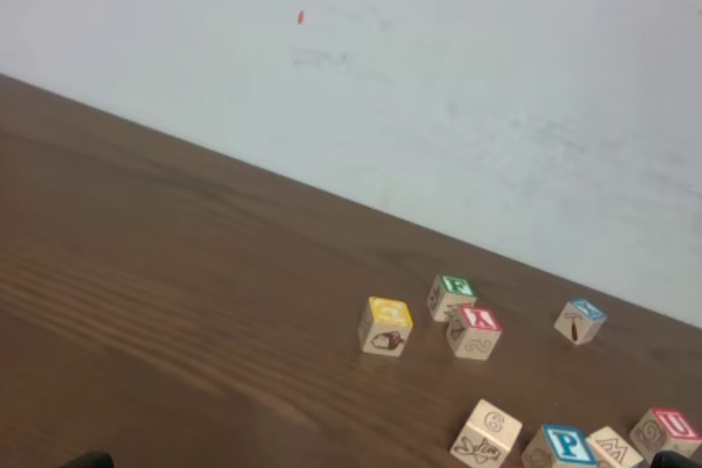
closest to lens, the blue-faced cube located at (557, 453) or the pale yellow-faced cube located at (384, 327) = the blue-faced cube
the plain-faced cube located at (491, 429) physical width = 28 mm
camera range to the plain-faced cube located at (491, 429) = 322 mm
the pale yellow-faced cube located at (384, 327) width across = 36 mm
